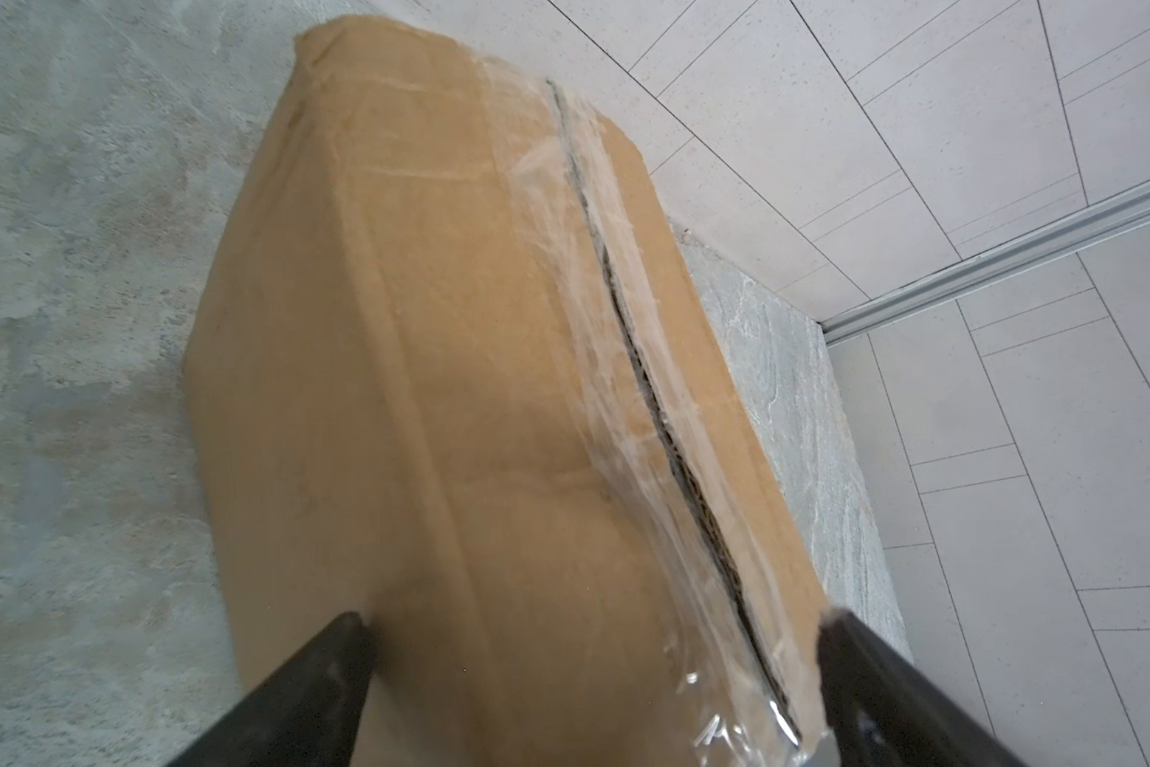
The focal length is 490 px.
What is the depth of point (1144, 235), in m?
0.584
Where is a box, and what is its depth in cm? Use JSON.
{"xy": [480, 461], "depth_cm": 9.2}
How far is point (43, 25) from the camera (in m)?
0.209
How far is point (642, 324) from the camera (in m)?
0.136
